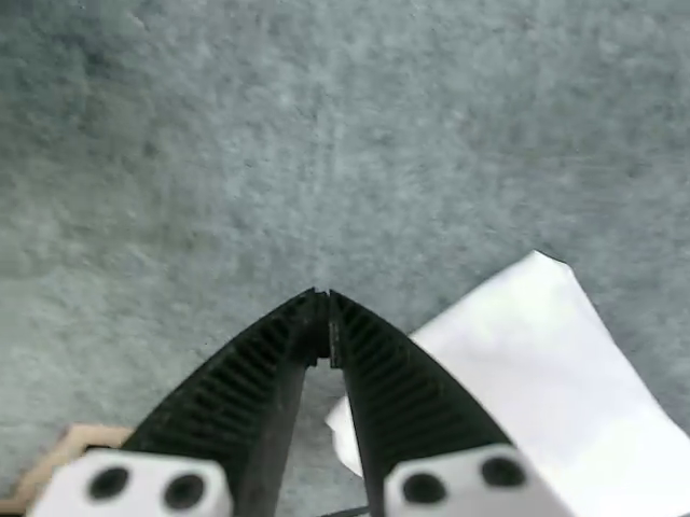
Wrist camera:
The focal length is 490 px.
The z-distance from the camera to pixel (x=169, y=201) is 8.9 inches.
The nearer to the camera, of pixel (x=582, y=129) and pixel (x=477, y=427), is pixel (x=477, y=427).
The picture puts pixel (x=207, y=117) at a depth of 8.5 inches.
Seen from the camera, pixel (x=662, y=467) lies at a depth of 10.8 inches.
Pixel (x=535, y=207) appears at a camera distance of 9.4 inches.
